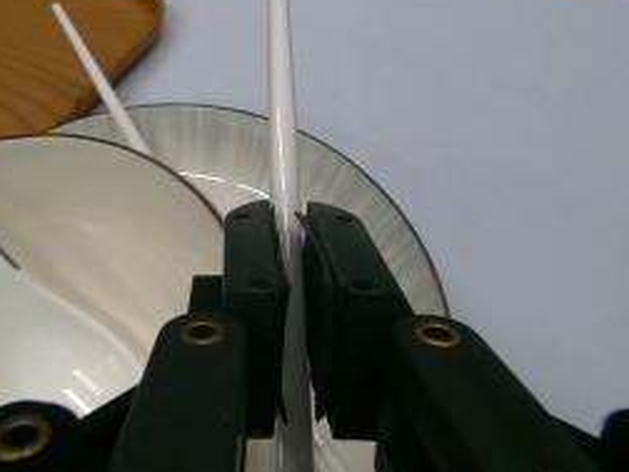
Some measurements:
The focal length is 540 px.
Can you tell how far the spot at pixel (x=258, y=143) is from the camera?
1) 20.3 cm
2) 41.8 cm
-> 1
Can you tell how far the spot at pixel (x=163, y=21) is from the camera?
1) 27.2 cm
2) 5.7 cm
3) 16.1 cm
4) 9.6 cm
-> 1
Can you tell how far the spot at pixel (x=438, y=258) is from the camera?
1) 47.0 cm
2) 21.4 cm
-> 2
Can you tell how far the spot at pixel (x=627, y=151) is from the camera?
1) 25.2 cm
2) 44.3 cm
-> 1
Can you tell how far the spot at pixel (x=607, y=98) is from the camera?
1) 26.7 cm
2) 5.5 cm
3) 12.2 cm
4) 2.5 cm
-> 1
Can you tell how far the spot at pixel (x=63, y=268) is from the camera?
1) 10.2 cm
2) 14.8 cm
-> 2
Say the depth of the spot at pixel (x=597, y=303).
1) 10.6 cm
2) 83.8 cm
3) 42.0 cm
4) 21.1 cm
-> 4
